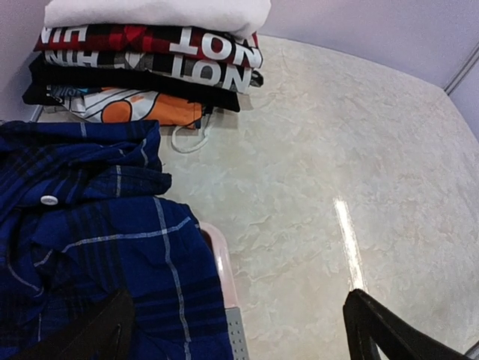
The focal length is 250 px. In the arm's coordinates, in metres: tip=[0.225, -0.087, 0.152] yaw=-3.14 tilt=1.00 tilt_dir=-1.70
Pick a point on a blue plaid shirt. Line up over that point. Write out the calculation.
Blue plaid shirt: at (110, 236)
Spot straight below the gripper: (215, 311)
Gap right in the image ≈ -0.075 m
Gap up in the image ≈ 0.042 m
Image right, in the arm's axes = (cos(yaw), sin(yaw)) = (cos(-3.14), sin(-3.14)) = (-1.000, -0.002)
Image up, in the arm's axes = (-sin(yaw), cos(yaw)) = (0.002, -1.000)
Move = gap right × image right + gap up × image up = -0.075 × (-1.000, -0.002) + 0.042 × (0.002, -1.000) = (0.075, -0.042) m
Target = tip + move = (0.225, -0.087) + (0.075, -0.042) = (0.300, -0.129) m
Length of the move = √(0.075² + (-0.042)²) = 0.086 m
Lined up before the move (within 0.02 m)? 0.086 ≥ 0.02, so no
